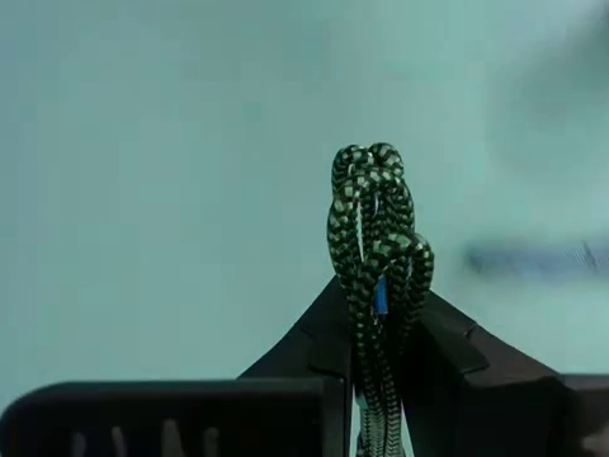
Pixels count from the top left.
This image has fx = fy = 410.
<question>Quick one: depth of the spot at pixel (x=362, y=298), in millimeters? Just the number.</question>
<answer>75</answer>
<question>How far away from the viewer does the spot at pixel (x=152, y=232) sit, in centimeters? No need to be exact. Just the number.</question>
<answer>31</answer>
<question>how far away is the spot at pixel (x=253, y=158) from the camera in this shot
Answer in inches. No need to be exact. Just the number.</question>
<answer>12</answer>
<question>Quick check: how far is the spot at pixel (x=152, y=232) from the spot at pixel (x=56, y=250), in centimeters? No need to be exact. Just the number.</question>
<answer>7</answer>
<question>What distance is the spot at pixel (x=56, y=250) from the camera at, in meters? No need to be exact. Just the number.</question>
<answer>0.31</answer>
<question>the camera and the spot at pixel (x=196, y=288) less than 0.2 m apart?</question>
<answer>No</answer>
